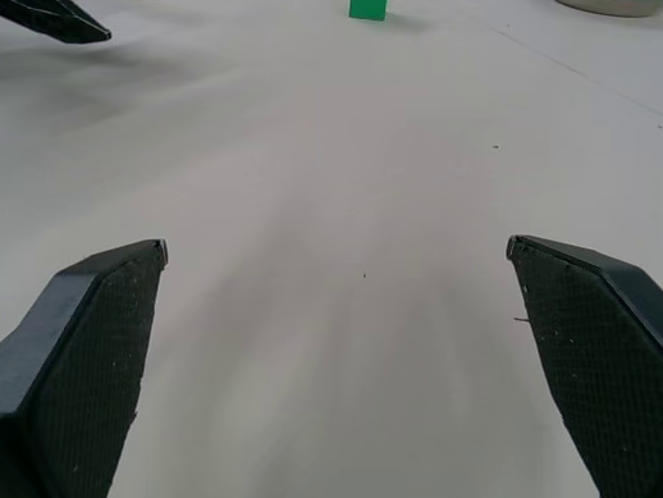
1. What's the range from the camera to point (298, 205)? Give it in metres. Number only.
0.220
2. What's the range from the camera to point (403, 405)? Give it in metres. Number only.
0.146
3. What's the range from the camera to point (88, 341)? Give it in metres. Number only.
0.067
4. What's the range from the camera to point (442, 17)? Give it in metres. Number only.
0.469
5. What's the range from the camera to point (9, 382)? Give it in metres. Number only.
0.058
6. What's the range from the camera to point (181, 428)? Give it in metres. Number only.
0.136
